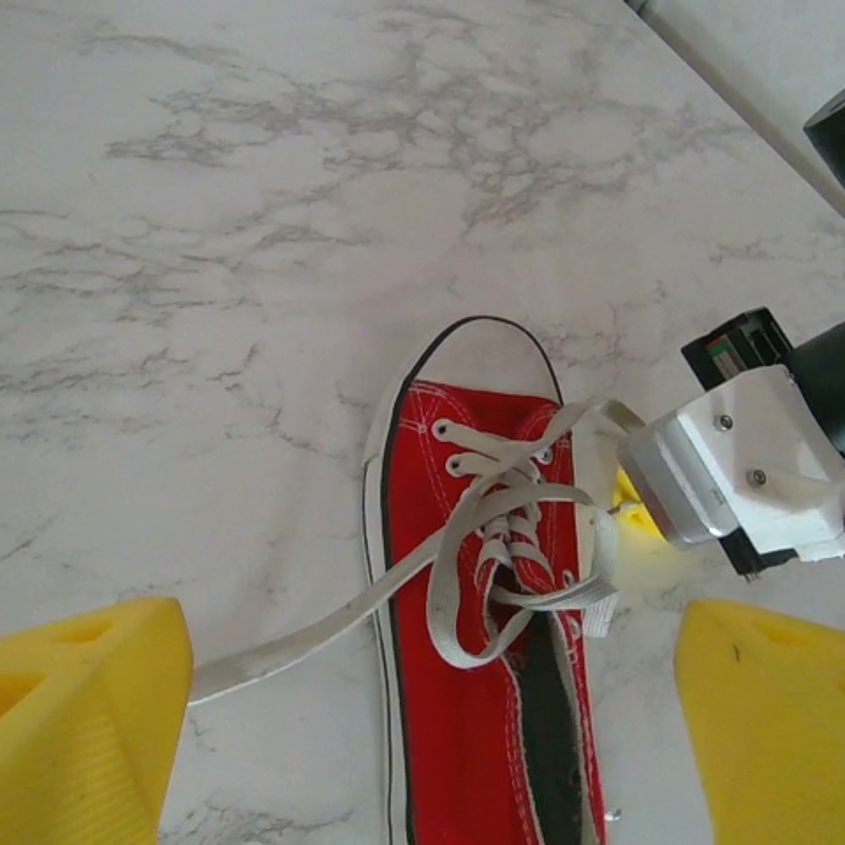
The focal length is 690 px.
With the gripper as reference, the red sneaker at column 469, row 453 sits to the right.
In this image, the depth of the red sneaker at column 469, row 453 is roughly 276 mm.
